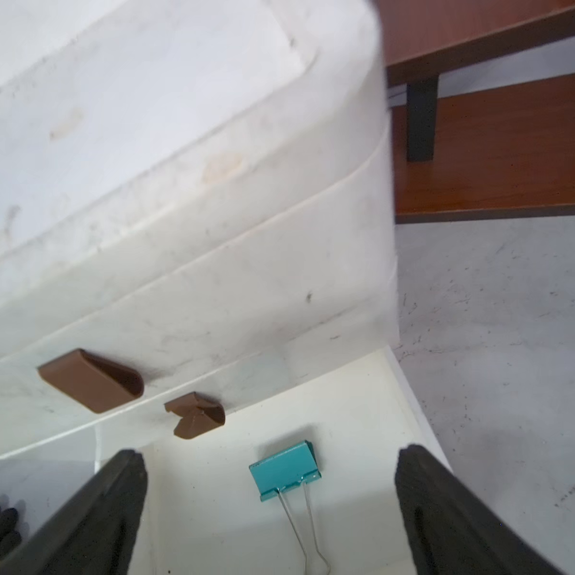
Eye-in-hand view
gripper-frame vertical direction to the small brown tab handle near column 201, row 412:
down
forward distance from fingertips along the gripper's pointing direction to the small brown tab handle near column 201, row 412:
7.4 cm
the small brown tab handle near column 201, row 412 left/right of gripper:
left
